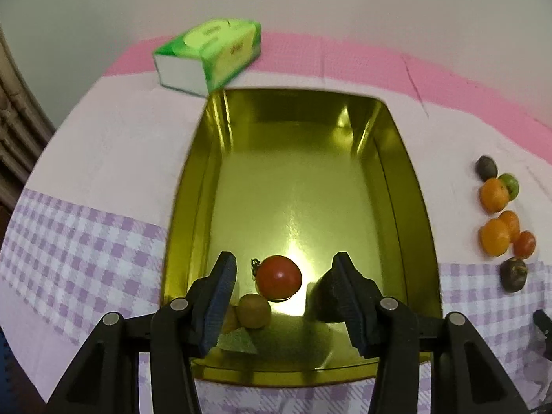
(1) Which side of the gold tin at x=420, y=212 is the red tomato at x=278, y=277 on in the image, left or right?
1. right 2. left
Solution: 2. left
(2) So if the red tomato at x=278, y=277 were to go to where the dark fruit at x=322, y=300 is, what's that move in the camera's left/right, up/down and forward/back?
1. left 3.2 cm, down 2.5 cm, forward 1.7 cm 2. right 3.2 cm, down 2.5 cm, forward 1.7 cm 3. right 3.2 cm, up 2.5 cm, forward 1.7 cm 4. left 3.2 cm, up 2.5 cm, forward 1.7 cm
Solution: 2. right 3.2 cm, down 2.5 cm, forward 1.7 cm
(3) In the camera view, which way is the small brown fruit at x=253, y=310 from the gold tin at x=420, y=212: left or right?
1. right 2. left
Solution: 2. left
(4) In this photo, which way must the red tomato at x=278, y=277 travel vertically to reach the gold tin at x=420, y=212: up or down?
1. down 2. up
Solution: 2. up
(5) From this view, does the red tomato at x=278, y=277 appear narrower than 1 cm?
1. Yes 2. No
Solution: 2. No
